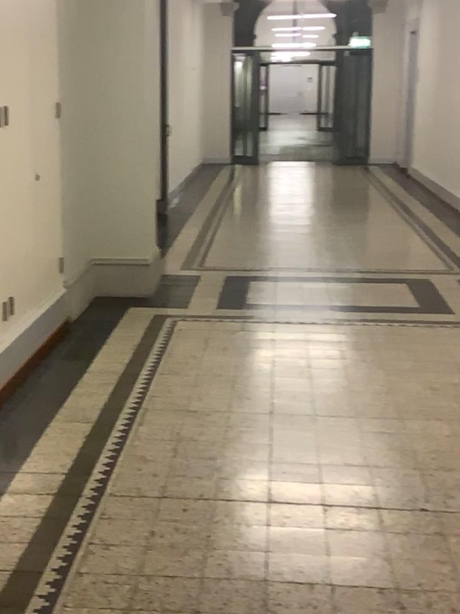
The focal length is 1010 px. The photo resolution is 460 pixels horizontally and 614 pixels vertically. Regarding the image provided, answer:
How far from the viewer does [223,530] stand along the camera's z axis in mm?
3561

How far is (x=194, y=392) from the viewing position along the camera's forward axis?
5021 millimetres

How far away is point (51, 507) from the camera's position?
12.2 feet

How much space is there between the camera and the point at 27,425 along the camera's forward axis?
178 inches

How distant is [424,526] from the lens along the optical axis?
11.9 ft

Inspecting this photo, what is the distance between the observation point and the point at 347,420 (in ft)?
15.2
